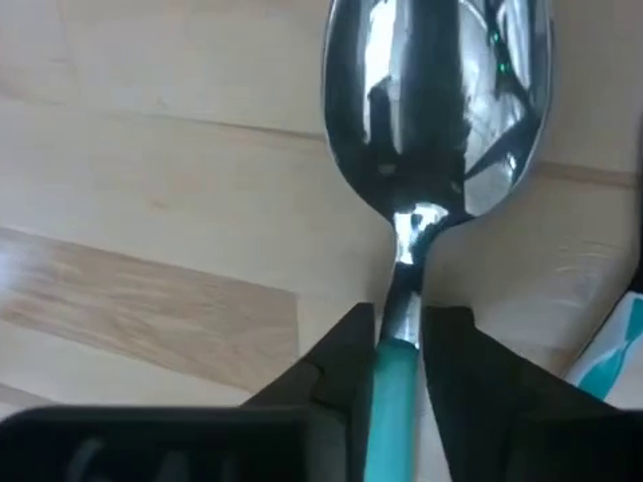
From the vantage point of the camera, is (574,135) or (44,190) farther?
(44,190)

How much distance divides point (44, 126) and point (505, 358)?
12.5 centimetres

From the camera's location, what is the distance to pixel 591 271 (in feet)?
0.281

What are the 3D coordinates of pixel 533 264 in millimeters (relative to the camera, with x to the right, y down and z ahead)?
(46, 5, 90)

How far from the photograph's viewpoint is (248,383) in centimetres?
13.5

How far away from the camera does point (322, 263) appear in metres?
0.108

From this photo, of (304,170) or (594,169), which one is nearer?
(594,169)

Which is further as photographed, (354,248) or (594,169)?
(354,248)

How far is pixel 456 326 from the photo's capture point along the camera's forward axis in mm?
87

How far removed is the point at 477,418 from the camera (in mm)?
68

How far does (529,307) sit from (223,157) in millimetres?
79

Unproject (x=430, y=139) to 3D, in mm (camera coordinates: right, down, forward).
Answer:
(22, -20, 84)

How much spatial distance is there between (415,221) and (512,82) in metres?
0.033

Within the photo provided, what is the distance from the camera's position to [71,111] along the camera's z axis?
11.5cm

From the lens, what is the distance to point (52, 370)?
0.553 ft

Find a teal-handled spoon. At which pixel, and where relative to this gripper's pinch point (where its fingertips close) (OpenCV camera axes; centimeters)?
(437, 94), offset (0.2, -4.7, -2.8)

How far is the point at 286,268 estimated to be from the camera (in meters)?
0.112

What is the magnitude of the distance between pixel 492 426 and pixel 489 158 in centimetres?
4.9
